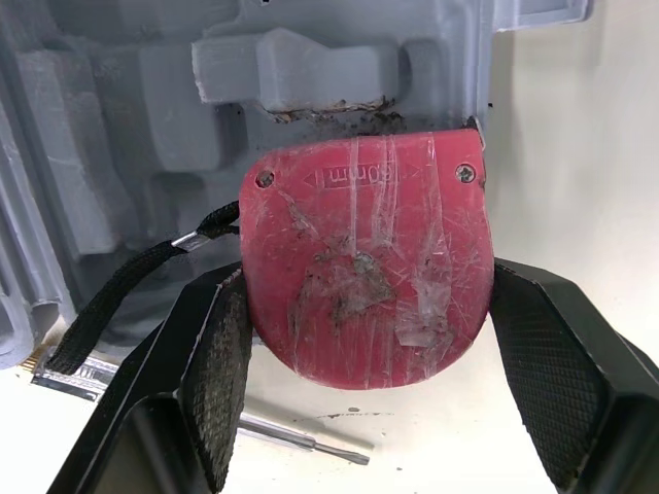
Q1. Tell me the distance from the viewpoint to point x=408, y=227. Answer in centimeters. Round it.
A1. roughly 9 centimetres

Q2. Quick sanity check: point x=529, y=103 more than 8.2 centimetres out from the camera? (yes/no)
A2. yes

Q3. Let me know whether point x=368, y=98 is farther from the camera than 6 centimetres. (yes/no)
A3. yes

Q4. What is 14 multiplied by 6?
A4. 14 multiplied by 6 is 84.

Q5. What's the distance to the red tape measure at x=367, y=274 from the camera position (centimeters)? Round it.
A5. roughly 9 centimetres

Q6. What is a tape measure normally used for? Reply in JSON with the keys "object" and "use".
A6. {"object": "tape measure", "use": "measuring lengths and distances"}

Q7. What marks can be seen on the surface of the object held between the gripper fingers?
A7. Scratches, scuffs and dirty smudges

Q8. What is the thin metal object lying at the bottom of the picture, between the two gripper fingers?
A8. It looks like the shaft and tip of a small screwdriver.

